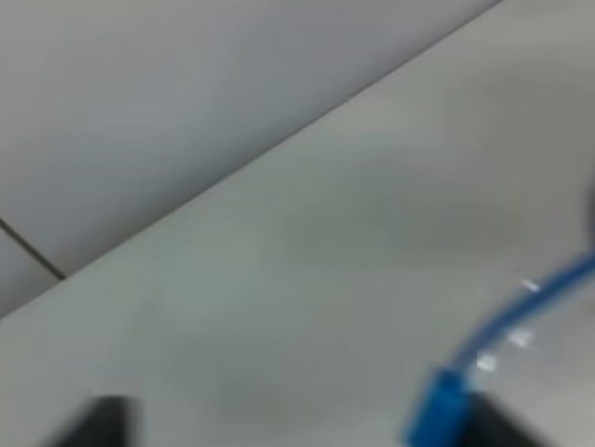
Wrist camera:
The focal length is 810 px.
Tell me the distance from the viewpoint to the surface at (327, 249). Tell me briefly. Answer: The range from the camera to the surface at (327, 249) is 0.30 m.
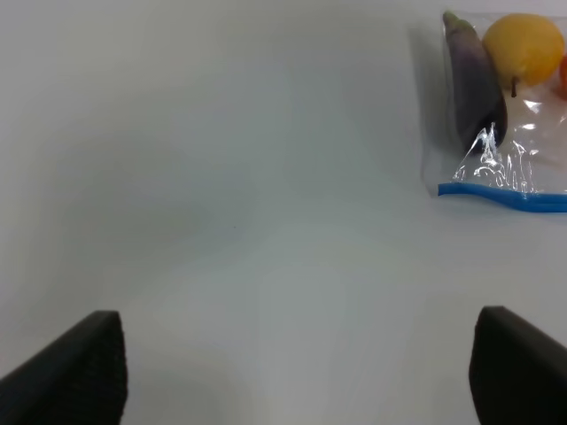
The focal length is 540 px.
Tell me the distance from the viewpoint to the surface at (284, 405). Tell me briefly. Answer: The range from the camera to the surface at (284, 405) is 0.36 m.
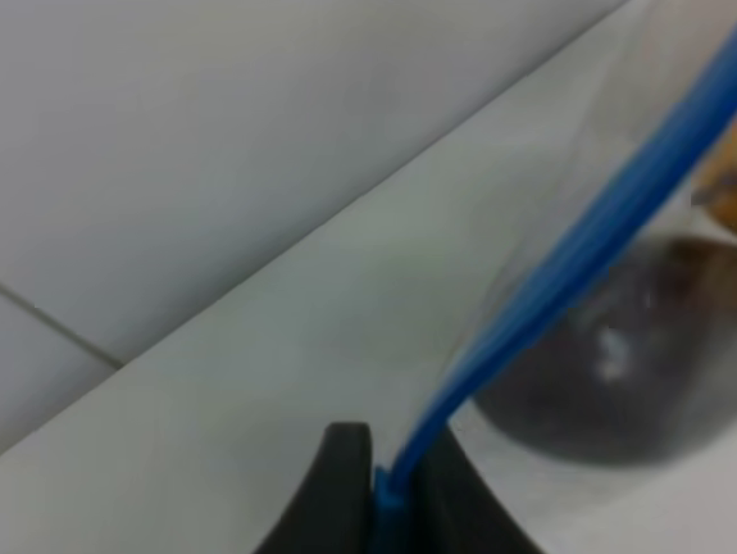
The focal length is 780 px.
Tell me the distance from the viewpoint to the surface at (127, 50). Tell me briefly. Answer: The range from the camera to the surface at (127, 50) is 0.29 m.
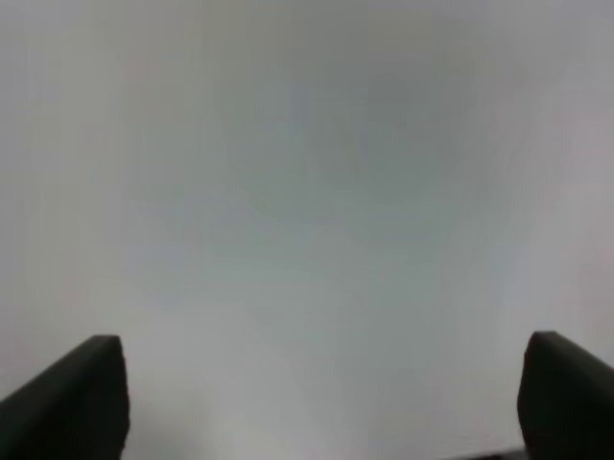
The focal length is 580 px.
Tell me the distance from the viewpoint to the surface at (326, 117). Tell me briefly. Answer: The range from the camera to the surface at (326, 117) is 0.34 m.
